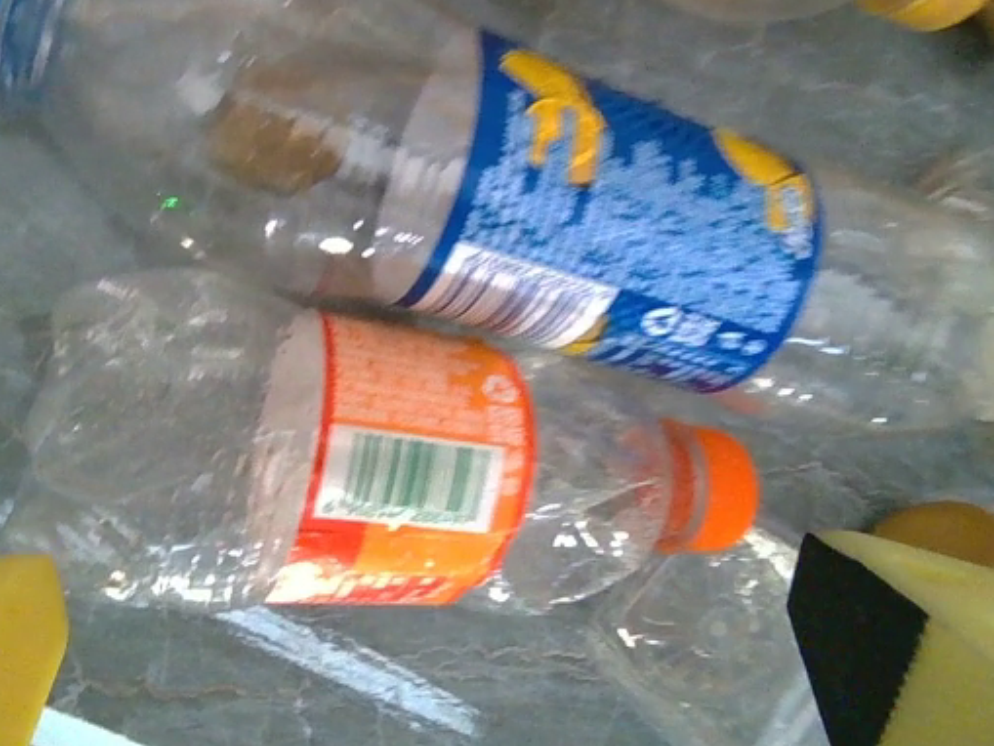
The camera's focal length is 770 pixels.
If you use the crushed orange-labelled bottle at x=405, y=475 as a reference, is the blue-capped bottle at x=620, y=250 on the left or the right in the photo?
right

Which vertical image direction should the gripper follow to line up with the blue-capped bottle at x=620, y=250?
up

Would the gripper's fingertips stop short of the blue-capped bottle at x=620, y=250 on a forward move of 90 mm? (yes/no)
no

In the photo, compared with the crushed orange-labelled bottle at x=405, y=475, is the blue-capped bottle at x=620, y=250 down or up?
up

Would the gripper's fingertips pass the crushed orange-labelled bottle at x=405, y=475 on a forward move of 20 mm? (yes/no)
no

